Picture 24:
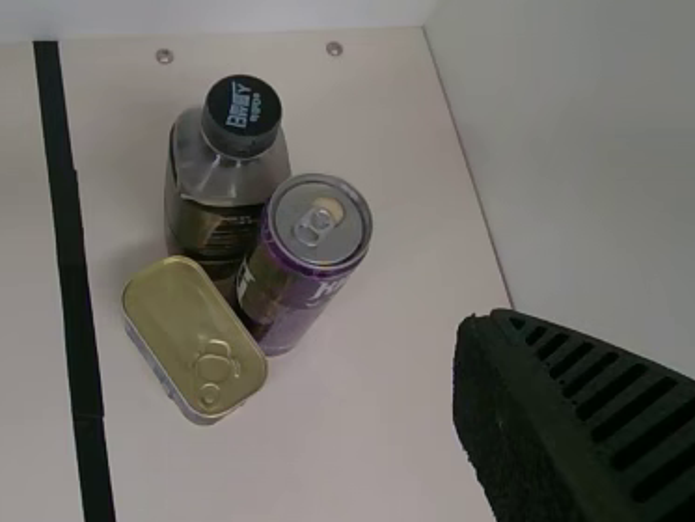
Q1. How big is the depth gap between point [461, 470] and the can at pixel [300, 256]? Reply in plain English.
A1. 137 millimetres.

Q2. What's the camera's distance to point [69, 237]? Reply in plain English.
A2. Roughly 484 millimetres.

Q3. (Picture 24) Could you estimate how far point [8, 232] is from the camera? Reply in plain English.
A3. 474 millimetres from the camera.

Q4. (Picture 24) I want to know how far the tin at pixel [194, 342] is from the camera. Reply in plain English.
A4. Maybe 432 millimetres.

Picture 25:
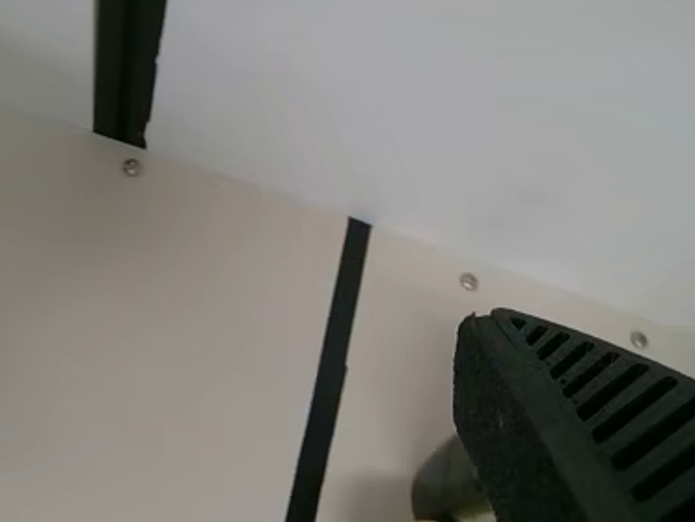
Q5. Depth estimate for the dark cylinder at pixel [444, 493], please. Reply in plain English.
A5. Around 413 millimetres.

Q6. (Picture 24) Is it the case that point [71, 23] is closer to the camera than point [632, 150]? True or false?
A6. False.

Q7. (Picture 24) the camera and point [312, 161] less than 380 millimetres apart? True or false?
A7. False.

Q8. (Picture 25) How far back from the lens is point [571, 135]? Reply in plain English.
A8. Estimated at 442 millimetres.

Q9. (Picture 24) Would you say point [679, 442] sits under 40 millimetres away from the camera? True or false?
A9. False.

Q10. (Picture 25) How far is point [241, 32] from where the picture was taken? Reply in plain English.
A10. Maybe 413 millimetres.

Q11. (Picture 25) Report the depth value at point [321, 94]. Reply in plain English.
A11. 445 millimetres from the camera.

